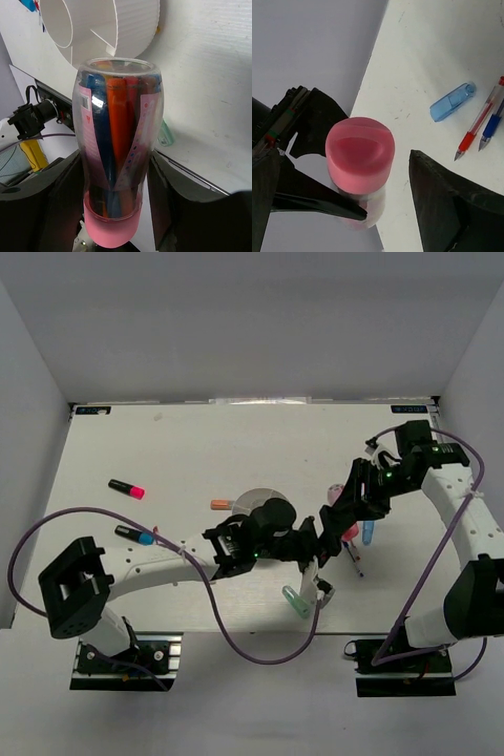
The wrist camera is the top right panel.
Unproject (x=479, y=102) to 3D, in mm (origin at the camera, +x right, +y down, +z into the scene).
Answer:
(125, -30, 344)

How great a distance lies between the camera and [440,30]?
15.36 inches

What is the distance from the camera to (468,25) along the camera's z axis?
344 mm

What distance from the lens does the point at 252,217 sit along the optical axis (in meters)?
0.11

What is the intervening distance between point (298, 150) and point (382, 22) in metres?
0.37

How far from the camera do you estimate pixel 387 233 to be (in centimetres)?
64.3

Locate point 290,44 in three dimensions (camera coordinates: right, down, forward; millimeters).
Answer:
(-196, -182, 584)

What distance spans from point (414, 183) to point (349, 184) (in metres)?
0.04

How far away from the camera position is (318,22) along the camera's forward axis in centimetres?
56.0

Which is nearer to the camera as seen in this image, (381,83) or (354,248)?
(381,83)

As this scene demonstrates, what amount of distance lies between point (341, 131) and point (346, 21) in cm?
48.6

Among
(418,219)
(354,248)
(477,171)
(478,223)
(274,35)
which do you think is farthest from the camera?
(354,248)

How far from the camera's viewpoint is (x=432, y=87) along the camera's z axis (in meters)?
0.42

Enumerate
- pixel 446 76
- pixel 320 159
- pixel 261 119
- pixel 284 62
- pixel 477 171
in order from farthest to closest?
pixel 320 159 → pixel 284 62 → pixel 446 76 → pixel 477 171 → pixel 261 119

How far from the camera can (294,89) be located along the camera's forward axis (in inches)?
8.57

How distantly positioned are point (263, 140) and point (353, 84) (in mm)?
591

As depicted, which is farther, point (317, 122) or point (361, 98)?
point (361, 98)

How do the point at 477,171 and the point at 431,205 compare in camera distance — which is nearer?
the point at 431,205

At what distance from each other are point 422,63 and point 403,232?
1.139ft

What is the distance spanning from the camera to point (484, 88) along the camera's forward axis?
13.20 inches

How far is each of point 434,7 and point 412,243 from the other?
0.43 metres

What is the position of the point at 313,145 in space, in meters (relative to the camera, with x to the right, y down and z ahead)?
(-0.059, 0.017, 0.240)

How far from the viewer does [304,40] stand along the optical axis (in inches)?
23.12
